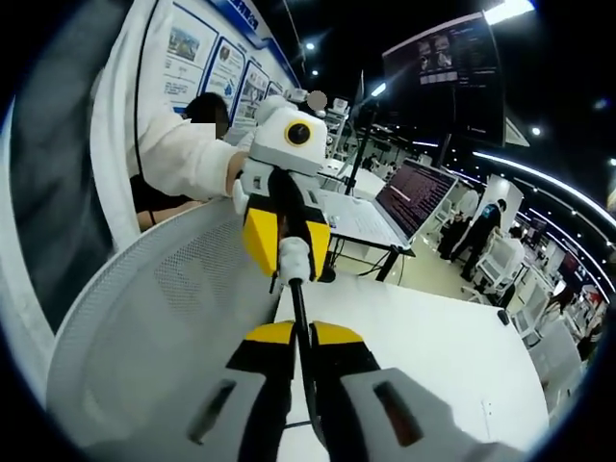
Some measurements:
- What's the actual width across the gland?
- ~0.019 m
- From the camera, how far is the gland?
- ~0.127 m
